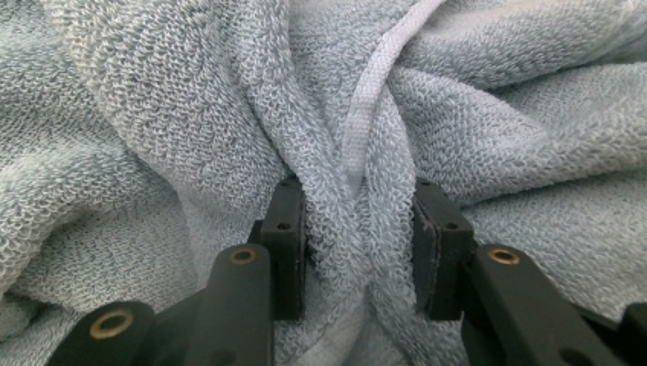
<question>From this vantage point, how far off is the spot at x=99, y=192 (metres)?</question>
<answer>0.101 metres.</answer>
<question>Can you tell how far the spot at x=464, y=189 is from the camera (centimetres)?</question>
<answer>11.4 centimetres.</answer>
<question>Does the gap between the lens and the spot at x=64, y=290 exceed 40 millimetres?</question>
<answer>Yes.</answer>
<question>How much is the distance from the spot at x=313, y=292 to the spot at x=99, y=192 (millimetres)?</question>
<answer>72 millimetres.</answer>
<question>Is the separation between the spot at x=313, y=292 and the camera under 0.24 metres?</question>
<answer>Yes.</answer>
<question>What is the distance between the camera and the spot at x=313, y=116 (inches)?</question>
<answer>4.4 inches.</answer>
